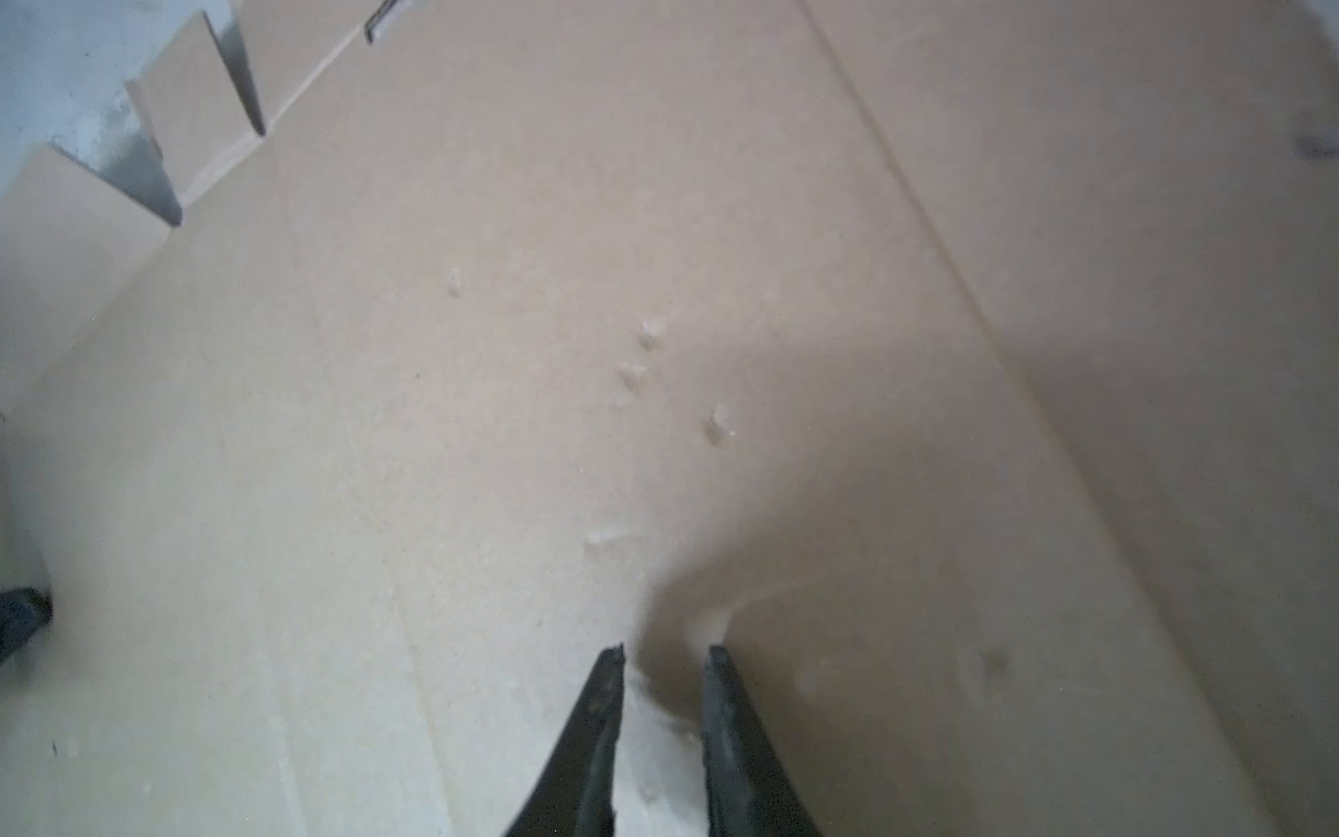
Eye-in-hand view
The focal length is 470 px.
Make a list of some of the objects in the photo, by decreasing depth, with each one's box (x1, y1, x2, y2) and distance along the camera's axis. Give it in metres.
- brown cardboard sheet: [127, 12, 259, 207]; 0.182 m
- brown cardboard sheet: [237, 0, 379, 133]; 0.163 m
- brown cardboard sheet: [0, 0, 1272, 835]; 0.120 m

